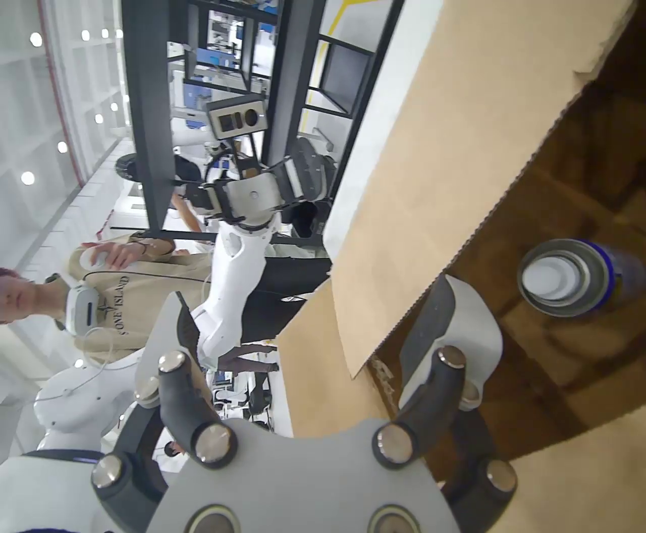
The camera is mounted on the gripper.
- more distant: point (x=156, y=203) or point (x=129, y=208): point (x=129, y=208)
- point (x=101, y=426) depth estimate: 40.9 centimetres
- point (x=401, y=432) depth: 5.7 centimetres
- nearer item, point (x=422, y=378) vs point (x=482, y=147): point (x=422, y=378)
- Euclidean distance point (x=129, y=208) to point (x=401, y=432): 565.7 centimetres
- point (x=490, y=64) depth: 9.7 centimetres
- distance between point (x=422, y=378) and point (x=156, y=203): 72.9 centimetres
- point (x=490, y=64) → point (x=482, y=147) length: 3.7 centimetres
